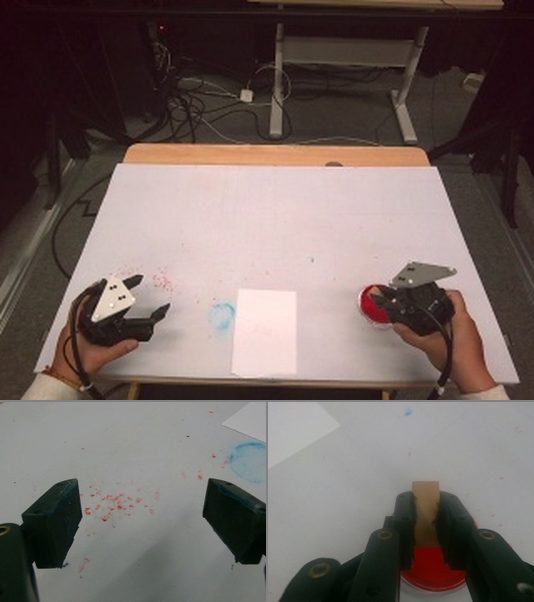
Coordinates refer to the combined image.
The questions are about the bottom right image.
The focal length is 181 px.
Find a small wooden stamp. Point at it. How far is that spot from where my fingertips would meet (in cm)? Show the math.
Where the fingertips would meet: at (424, 512), depth ≈ 11.2 cm
Small wooden stamp: at (426, 509), depth ≈ 10.3 cm
Forward = object depth - fingertip depth = 10.3 - 11.2 = -0.9 cm
Right of the fingertips ≈ 0.0 cm
Down from the fingertips ≈ -0.2 cm
Total distance = sqrt(forward^2 + right^2 + down^2) = sqrt((-0.9)^2 + 0.0^2 + (-0.2)^2) = 0.9 cm
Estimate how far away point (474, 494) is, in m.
0.182
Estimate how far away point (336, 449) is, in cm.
18.3
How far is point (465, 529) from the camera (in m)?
0.077
